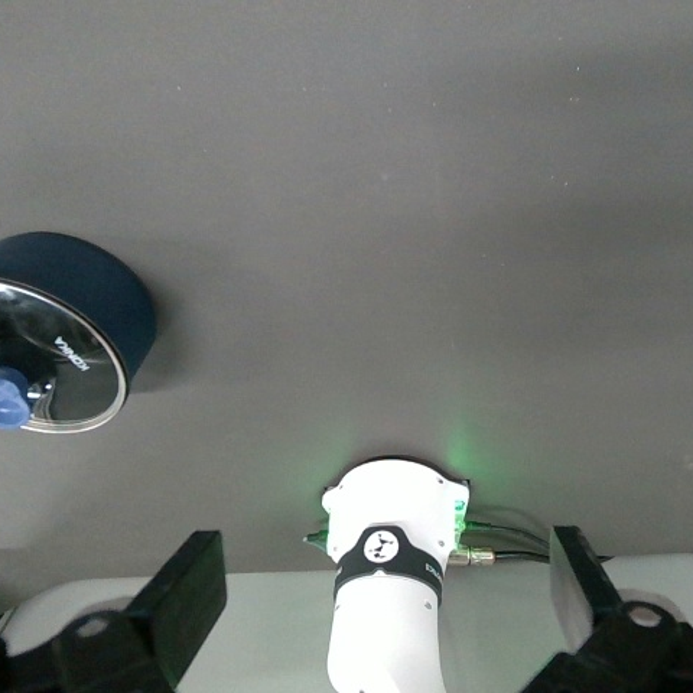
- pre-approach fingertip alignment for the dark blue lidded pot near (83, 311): left 10.3 in / up 2.8 in
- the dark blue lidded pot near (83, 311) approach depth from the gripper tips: 11.2 in
